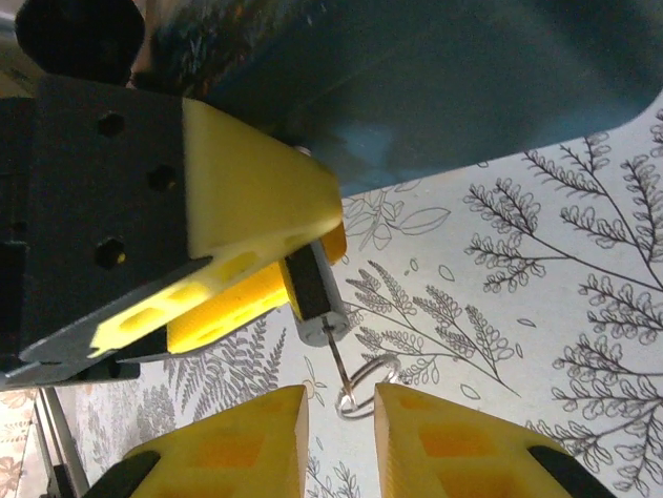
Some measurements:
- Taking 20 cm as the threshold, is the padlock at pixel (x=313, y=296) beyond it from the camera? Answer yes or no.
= No
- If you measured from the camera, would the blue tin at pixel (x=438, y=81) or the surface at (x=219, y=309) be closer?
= blue tin at pixel (x=438, y=81)
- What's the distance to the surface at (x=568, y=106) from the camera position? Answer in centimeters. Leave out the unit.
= 8
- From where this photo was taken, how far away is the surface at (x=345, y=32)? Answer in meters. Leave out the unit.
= 0.06
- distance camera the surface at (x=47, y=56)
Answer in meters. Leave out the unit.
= 0.12
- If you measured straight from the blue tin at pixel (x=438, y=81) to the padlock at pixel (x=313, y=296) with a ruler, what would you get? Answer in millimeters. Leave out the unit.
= 52
